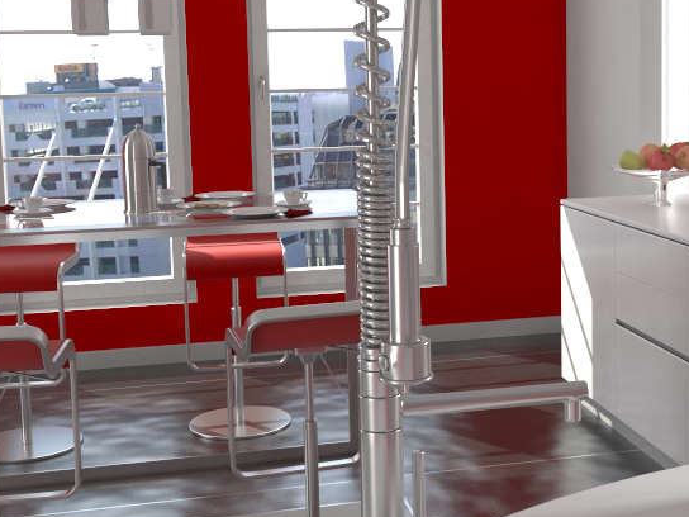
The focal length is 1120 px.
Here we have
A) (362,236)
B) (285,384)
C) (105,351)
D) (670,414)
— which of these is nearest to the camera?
(362,236)

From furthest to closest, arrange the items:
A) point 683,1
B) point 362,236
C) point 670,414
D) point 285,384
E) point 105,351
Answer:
point 105,351 > point 285,384 > point 683,1 > point 670,414 > point 362,236

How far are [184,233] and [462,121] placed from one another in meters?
2.72

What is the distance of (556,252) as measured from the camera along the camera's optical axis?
6.06 meters

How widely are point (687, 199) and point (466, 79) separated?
63.1 inches

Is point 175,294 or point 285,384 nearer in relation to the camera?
point 285,384

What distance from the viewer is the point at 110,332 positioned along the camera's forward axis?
575cm

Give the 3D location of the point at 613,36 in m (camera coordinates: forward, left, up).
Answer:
(5.25, -1.29, 1.07)

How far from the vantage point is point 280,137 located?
5.85 meters

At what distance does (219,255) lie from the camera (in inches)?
177

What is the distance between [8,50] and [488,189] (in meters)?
2.51

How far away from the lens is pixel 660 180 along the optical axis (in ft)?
14.4

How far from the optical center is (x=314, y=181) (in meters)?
5.91

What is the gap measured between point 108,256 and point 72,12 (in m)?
2.46

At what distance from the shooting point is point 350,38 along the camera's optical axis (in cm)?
582

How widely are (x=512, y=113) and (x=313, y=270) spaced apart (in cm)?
134

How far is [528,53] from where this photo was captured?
5860 mm

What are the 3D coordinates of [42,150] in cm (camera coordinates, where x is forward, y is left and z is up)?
(568, 148, 54)

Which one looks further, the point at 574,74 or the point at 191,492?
the point at 574,74

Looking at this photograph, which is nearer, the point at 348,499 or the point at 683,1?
the point at 348,499

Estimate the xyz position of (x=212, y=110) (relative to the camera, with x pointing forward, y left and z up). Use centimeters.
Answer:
(565, 66, 74)

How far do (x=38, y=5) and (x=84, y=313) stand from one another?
59.9 inches

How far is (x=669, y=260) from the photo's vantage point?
12.3 ft
